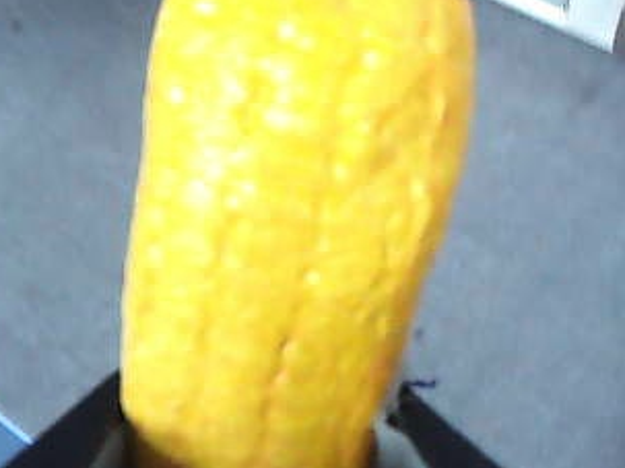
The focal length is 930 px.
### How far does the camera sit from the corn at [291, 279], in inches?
4 in

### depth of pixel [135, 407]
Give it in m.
0.11 m

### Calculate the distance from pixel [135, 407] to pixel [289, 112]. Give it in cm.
4 cm

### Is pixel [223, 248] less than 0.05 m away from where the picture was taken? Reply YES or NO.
NO

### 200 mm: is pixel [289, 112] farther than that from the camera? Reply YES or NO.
NO

